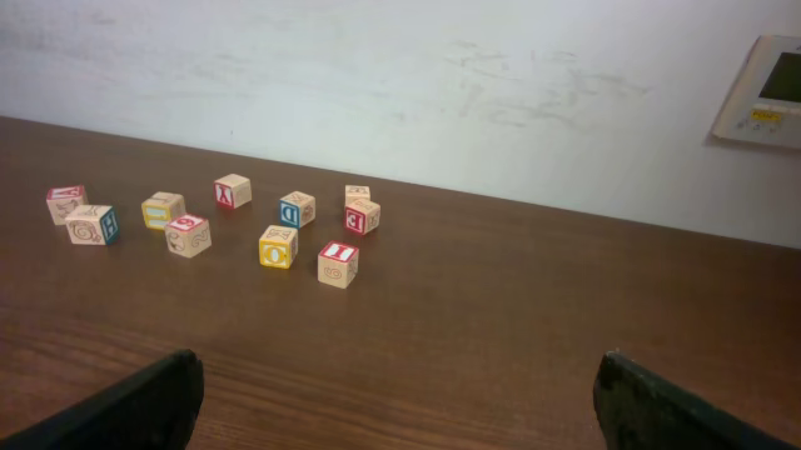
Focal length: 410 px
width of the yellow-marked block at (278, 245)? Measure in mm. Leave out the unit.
36
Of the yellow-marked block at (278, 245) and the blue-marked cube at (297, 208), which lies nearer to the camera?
yellow-marked block
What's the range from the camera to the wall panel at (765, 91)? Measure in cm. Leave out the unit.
49.1
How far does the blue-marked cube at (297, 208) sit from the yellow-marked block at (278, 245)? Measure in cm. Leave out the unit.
7.9
